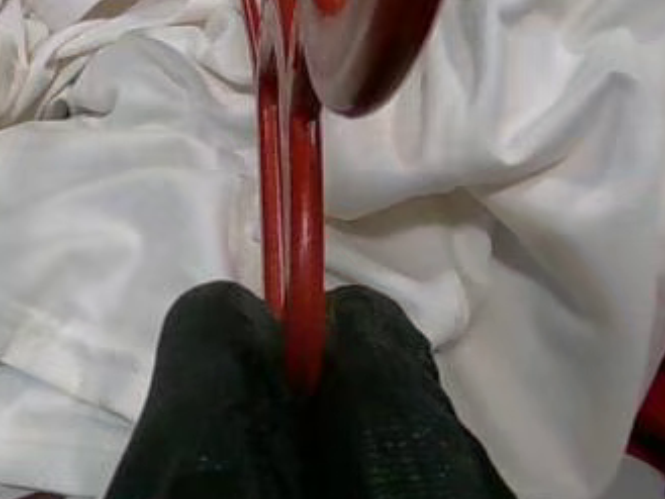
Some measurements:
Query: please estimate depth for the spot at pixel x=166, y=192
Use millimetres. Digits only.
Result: 193
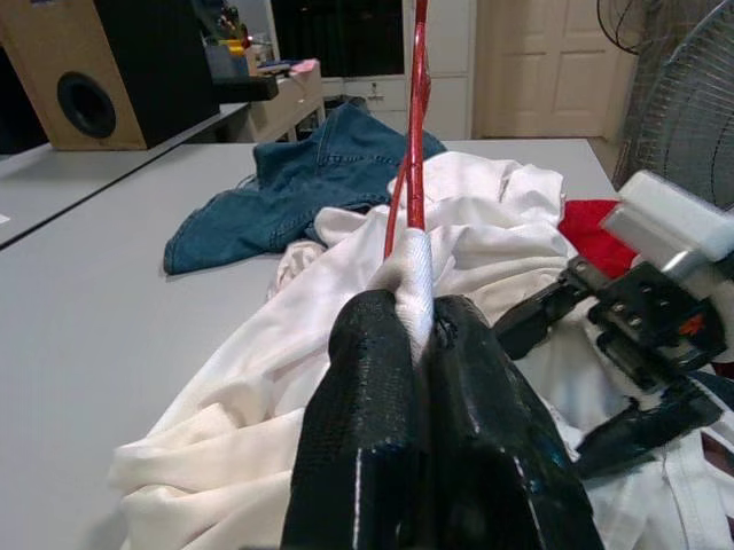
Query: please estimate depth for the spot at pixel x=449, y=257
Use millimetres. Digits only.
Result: 298
